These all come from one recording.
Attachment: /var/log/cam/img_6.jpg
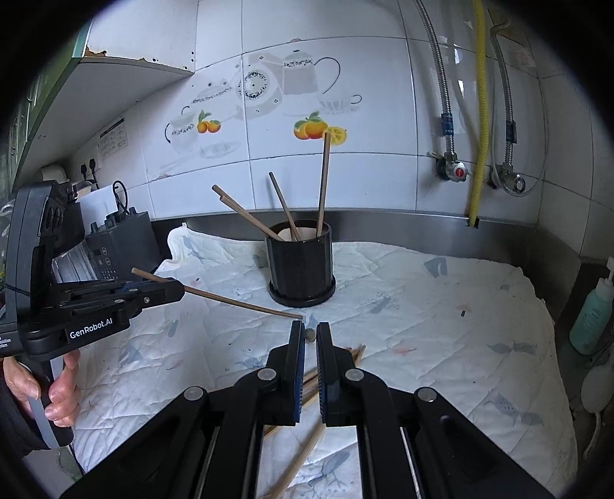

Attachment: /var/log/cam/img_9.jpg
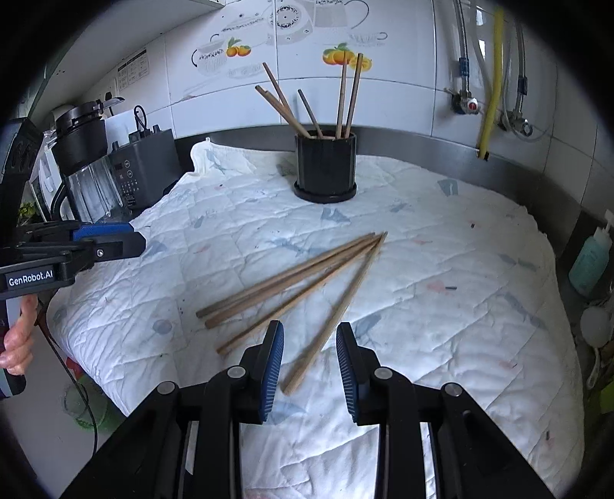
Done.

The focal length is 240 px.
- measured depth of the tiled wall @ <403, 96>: 14.1in.
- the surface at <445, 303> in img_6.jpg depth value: 13.1in.
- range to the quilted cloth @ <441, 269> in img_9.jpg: 10.0in.
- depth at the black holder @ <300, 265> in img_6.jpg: 13.4in.
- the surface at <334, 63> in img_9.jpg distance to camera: 13.7in.
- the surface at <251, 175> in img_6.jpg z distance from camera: 18.1in.
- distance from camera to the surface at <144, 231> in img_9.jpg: 13.7in.
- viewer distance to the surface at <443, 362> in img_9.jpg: 6.5in.
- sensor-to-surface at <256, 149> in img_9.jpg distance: 19.4in.
